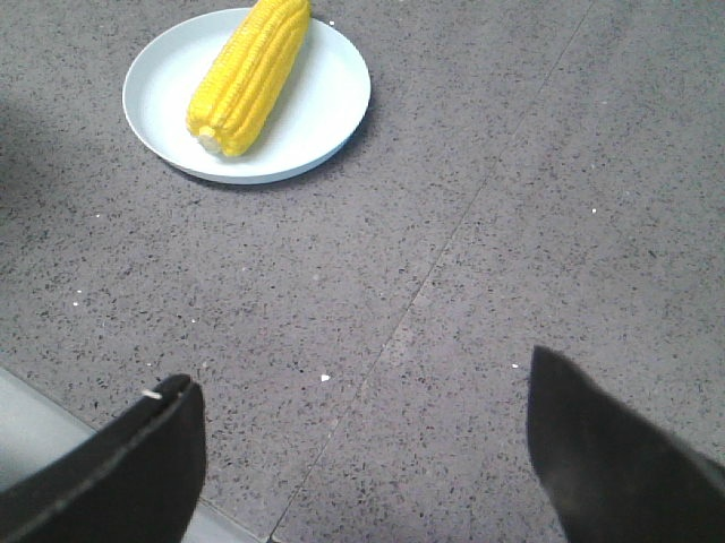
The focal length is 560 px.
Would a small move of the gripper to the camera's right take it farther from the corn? Yes.
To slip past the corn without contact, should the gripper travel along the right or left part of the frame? Right.
